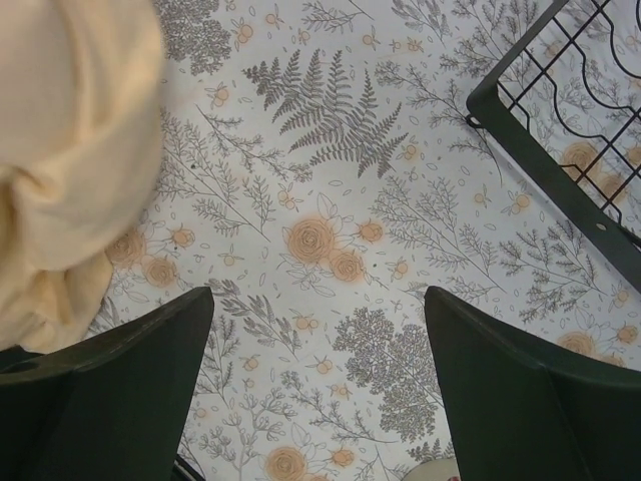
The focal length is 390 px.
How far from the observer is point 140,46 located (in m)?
0.29

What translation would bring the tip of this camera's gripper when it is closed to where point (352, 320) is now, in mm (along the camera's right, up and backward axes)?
(31, -52, -222)

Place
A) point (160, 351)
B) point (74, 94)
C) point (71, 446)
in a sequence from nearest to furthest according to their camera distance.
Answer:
1. point (71, 446)
2. point (160, 351)
3. point (74, 94)

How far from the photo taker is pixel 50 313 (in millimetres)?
336

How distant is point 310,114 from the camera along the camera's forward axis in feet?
1.17

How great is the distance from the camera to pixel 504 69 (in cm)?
30.1

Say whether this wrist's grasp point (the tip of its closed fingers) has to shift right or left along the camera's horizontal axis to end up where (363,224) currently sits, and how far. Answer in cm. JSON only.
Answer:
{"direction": "right", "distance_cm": 4.0}

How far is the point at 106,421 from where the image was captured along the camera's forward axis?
0.08 metres

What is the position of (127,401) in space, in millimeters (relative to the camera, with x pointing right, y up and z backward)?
(-42, -34, -85)

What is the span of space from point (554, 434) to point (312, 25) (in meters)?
0.37

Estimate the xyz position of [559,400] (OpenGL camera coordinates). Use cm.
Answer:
(4.0, -2.6, -6.5)

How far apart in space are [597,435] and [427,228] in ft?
1.05

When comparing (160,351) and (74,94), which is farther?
(74,94)

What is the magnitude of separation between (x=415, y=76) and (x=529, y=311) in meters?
0.25

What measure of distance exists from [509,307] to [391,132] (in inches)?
7.92

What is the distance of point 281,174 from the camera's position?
1.178ft

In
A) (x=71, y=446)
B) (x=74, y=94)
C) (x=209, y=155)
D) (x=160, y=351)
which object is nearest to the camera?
(x=71, y=446)

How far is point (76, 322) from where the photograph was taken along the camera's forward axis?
1.172ft

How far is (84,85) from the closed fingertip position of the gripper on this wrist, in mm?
223

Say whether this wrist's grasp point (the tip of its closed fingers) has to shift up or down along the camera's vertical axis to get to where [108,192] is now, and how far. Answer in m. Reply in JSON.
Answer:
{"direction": "up", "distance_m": 0.057}

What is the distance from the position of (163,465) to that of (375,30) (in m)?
0.37

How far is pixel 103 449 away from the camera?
0.08 metres

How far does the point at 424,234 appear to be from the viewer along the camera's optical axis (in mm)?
368

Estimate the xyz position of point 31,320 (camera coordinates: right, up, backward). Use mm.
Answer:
(-251, -65, -337)

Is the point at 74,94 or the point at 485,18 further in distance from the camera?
the point at 485,18

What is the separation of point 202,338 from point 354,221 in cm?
24.4

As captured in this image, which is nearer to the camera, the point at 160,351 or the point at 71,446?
the point at 71,446
